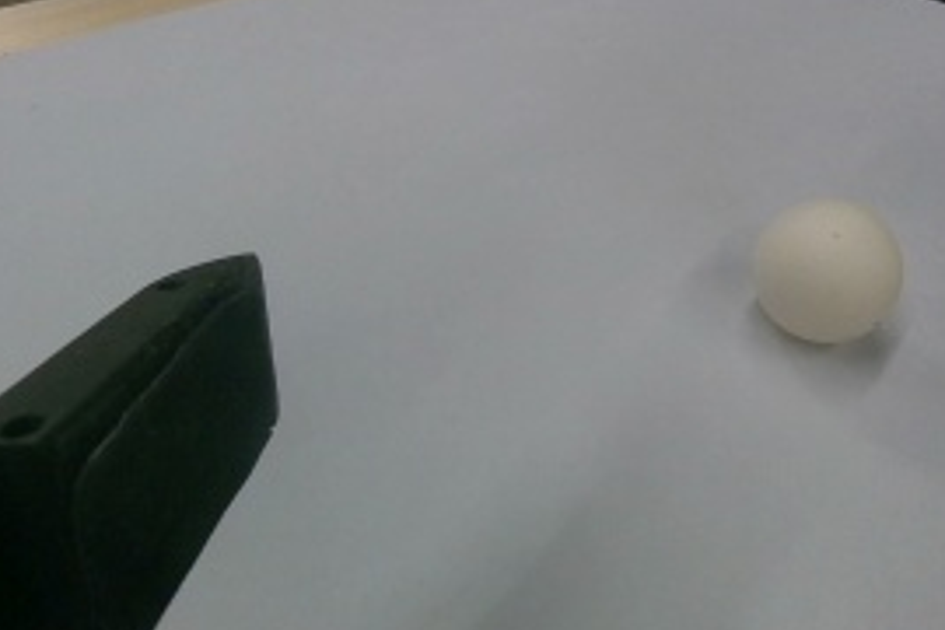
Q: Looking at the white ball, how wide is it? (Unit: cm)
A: Edge to edge, the white ball spans 3.8 cm.
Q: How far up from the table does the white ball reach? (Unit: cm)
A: As it sits, the white ball is 3.9 cm tall.
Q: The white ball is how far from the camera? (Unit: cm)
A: The white ball appears at a camera distance of 19.6 cm.
